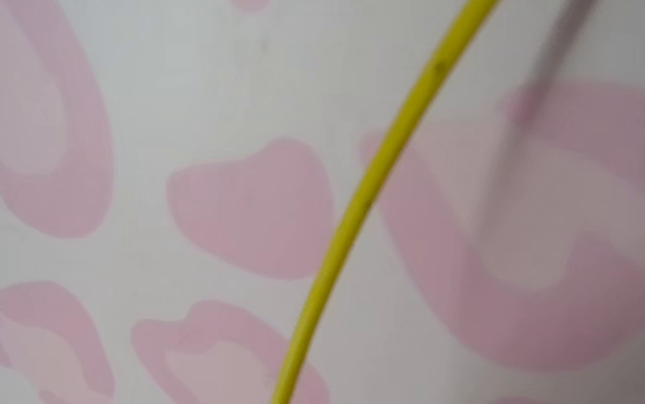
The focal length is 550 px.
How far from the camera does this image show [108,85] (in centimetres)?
10.9

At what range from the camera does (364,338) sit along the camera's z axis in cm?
12.1

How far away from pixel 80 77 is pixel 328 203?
5.5 centimetres

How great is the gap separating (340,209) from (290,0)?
35 mm

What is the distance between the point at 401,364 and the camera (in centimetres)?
12.2

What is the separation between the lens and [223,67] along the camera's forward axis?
10.0 centimetres

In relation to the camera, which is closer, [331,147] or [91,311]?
[331,147]

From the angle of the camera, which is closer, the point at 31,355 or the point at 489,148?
the point at 489,148

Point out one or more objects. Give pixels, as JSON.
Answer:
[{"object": "wire", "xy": [312, 309]}]

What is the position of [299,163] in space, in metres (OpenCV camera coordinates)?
(-0.005, -0.006, 0.105)

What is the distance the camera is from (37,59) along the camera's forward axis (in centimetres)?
11.2

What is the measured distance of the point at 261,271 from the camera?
0.398 ft

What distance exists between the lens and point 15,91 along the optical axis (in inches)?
4.65

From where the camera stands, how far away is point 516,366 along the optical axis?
0.113m

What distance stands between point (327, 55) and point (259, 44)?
0.012 metres

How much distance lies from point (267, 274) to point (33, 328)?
9.8 centimetres

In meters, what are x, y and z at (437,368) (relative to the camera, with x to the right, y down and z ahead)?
(0.024, 0.034, 0.119)

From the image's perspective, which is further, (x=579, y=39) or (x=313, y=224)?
(x=313, y=224)
